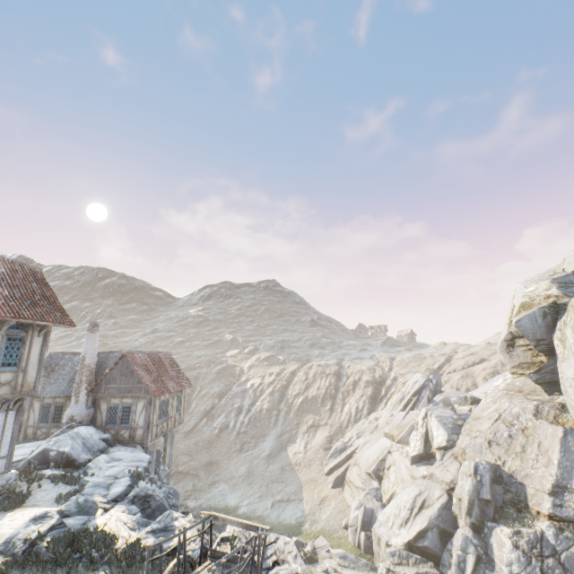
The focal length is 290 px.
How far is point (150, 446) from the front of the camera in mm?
19766

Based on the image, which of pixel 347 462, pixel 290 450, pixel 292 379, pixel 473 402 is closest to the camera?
pixel 473 402

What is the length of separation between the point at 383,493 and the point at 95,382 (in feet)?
84.2

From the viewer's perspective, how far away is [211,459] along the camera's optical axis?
122 feet

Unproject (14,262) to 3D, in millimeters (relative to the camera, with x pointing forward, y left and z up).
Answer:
(13609, 12908, 1170)

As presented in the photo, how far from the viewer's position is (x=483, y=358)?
48.9 meters

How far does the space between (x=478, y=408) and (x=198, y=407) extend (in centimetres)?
3980

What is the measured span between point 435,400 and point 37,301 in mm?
34318

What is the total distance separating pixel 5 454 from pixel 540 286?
1306 inches

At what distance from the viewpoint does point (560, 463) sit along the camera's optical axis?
1670cm

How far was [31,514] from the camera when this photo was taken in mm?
10414

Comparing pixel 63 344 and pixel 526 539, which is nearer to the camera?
pixel 526 539

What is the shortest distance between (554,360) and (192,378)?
54171 mm

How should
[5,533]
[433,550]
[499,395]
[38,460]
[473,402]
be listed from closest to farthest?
[5,533] → [38,460] → [433,550] → [499,395] → [473,402]

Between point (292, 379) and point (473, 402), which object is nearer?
point (473, 402)

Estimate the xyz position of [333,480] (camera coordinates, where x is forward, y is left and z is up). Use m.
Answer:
(31.30, -5.04, -21.08)

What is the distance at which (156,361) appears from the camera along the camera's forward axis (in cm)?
2319

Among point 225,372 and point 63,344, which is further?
point 63,344

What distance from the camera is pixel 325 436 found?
3972 centimetres

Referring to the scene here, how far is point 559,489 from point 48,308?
28.3 meters

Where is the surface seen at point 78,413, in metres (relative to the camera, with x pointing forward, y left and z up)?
(18.67, 13.57, -8.20)

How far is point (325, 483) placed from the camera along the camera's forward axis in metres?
31.3

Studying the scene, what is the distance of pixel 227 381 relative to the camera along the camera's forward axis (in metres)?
56.7
